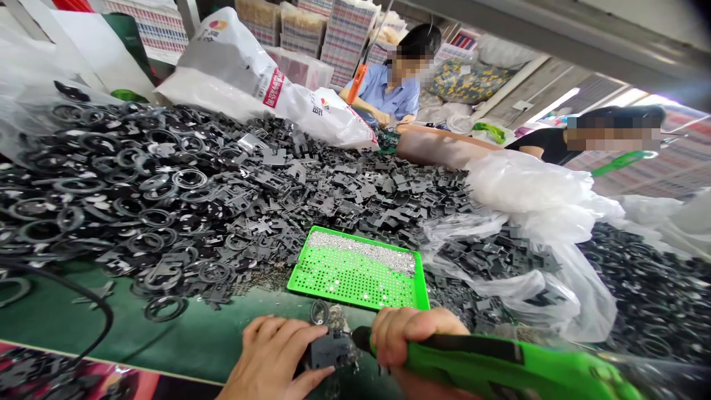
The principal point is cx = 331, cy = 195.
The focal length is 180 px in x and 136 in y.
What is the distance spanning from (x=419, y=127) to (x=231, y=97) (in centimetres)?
52.8

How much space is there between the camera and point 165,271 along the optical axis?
9.47 inches

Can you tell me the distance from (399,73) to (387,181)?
2.794 ft

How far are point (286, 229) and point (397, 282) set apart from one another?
0.849ft

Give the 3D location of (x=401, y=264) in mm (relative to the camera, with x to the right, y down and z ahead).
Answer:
(147, 191, 368)

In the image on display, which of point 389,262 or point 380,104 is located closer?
point 389,262

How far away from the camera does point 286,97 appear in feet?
1.54

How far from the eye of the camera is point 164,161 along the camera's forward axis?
0.26 metres

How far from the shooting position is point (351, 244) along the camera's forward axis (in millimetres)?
375

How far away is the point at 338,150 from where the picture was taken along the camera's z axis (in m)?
0.57

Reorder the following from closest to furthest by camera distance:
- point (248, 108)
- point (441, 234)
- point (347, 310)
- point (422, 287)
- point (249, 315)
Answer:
point (249, 315) → point (347, 310) → point (422, 287) → point (441, 234) → point (248, 108)

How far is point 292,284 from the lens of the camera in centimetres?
29.5

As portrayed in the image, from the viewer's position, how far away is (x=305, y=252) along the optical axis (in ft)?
1.11

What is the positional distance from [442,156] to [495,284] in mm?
431

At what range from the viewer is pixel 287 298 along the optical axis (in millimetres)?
288

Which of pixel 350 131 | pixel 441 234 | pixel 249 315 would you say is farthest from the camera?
pixel 350 131

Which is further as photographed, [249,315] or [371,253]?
[371,253]

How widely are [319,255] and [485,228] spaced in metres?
0.36

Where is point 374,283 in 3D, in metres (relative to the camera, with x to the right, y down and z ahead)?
(0.081, 0.219, 0.331)

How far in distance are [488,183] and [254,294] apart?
567 mm

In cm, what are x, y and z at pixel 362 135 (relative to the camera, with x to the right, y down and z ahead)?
(11.3, -28.3, 62.7)

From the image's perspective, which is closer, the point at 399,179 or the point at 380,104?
the point at 399,179

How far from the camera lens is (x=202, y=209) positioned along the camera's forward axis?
0.27m
